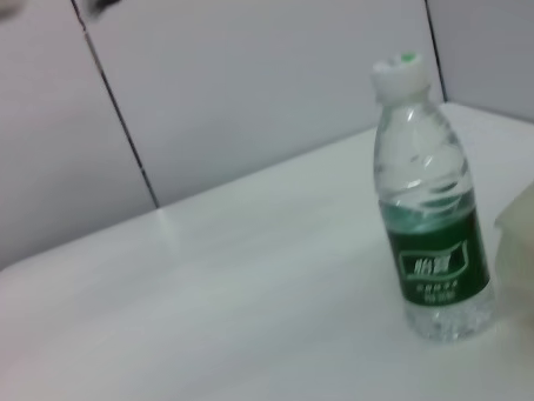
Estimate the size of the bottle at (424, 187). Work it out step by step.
Real size ~ 18.1 cm
Opposite edges: (397, 56), (456, 339)
Apparent size = sqrt((456 - 397)**2 + (339 - 56)**2) = 289 px
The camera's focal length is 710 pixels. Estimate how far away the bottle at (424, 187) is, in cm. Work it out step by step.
Distance from the camera = focal length * real size / apparent size = 710 * 18.1 / 289 = 44.5 cm
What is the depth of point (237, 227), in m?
0.746
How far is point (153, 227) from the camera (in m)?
0.811
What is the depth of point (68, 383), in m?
0.544
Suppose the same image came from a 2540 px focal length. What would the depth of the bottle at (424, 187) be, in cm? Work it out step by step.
Distance from the camera = focal length * real size / apparent size = 2540 * 18.1 / 289 = 159.1 cm
